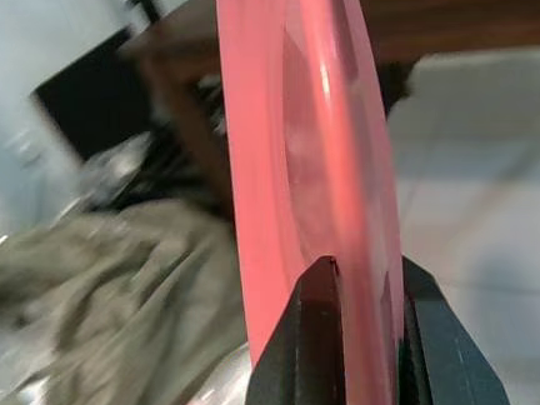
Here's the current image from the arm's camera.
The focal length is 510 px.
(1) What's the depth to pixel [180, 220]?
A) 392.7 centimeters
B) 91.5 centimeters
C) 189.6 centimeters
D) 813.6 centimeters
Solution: B
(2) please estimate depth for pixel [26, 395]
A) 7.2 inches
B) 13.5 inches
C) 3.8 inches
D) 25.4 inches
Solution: D
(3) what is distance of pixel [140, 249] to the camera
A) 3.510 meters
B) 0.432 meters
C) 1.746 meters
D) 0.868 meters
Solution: D
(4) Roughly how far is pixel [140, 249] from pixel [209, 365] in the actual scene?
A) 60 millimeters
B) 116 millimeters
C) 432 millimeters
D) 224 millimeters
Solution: D
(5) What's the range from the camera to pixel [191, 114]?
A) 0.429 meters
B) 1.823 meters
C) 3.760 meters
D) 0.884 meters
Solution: D
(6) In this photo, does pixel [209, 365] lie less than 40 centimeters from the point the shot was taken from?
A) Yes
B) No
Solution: B
